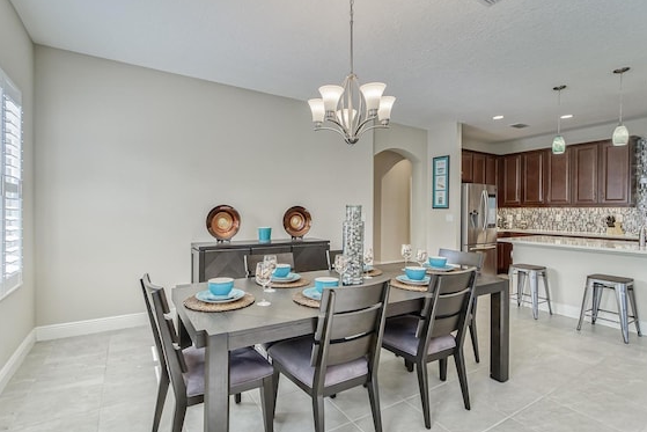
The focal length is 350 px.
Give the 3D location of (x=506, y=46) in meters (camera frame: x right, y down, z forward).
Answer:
(1.65, -1.53, 3.23)

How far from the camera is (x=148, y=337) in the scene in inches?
134

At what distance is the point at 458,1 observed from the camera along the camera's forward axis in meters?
2.54

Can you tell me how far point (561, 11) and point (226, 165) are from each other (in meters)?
3.48

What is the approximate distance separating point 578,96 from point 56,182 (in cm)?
614

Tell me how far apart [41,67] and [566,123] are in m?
7.37

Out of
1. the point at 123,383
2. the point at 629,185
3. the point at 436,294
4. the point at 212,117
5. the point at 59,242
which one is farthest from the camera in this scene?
the point at 629,185

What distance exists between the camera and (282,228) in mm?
4674

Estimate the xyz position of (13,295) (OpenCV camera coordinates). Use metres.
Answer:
(-2.45, 0.63, 2.67)

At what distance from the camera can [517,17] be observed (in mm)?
2747

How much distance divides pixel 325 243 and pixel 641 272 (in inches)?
134

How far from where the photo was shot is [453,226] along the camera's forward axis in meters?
6.12

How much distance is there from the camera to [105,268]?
3561mm

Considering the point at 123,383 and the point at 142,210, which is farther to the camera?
the point at 142,210

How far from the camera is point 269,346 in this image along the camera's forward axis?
2243mm

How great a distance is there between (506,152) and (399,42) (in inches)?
225

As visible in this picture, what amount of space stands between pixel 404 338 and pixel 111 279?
120 inches

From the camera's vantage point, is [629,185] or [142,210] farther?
[629,185]

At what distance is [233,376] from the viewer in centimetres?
177

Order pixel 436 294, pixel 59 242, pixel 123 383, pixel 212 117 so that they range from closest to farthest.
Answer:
pixel 436 294 → pixel 123 383 → pixel 59 242 → pixel 212 117

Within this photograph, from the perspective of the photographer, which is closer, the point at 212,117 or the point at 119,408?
the point at 119,408

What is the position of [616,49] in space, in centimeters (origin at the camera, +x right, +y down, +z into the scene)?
(264, -151, 326)

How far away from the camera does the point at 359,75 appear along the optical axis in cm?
386
